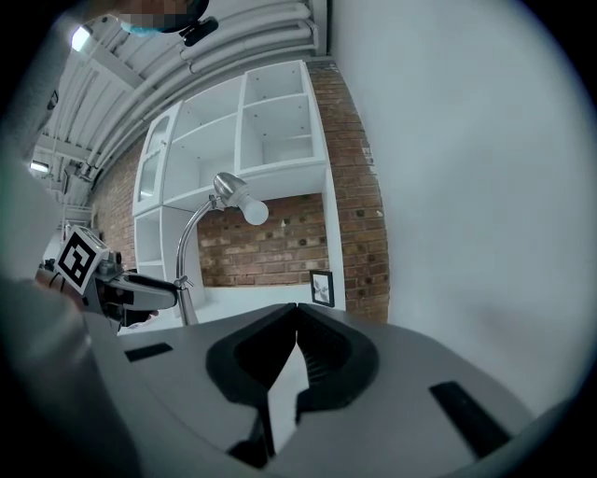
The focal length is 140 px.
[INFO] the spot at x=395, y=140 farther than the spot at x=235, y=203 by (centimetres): 20
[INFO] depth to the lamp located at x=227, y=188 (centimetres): 23
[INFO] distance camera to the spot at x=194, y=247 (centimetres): 65
